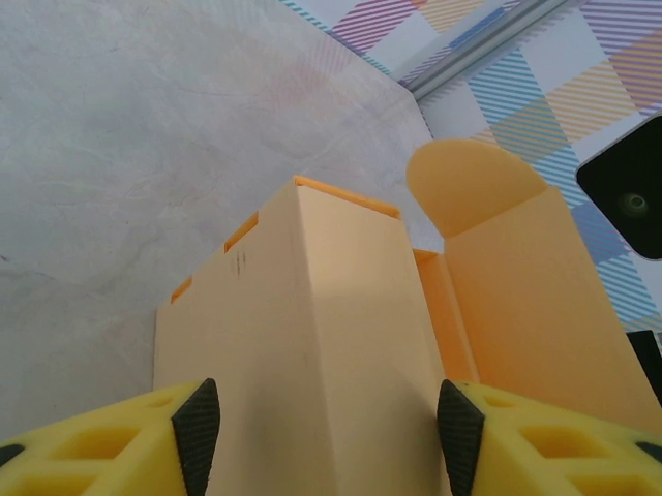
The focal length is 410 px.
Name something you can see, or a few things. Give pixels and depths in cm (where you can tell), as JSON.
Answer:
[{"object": "paper box", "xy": [310, 331], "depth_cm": 8.6}, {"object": "tall panel", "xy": [538, 310]}]

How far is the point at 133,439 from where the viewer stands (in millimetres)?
64

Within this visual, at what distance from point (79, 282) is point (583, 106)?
2.214ft

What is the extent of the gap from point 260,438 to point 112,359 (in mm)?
81

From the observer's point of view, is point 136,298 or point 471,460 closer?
point 471,460

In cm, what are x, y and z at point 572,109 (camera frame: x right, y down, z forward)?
(36.4, -20.7, 59.2)

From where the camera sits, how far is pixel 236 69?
0.287 metres

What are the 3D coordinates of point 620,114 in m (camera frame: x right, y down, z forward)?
(0.411, -0.188, 0.560)

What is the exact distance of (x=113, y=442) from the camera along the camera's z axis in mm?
71

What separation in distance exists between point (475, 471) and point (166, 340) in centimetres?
11.8

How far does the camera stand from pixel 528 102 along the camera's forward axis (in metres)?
0.626

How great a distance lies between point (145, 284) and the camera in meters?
0.168

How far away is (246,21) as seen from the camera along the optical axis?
32.7 cm

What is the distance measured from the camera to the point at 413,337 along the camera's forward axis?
0.334ft

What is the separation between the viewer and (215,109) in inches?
9.85

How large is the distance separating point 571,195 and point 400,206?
0.334 meters

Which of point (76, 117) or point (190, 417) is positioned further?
point (76, 117)

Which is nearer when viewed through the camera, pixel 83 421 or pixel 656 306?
pixel 83 421
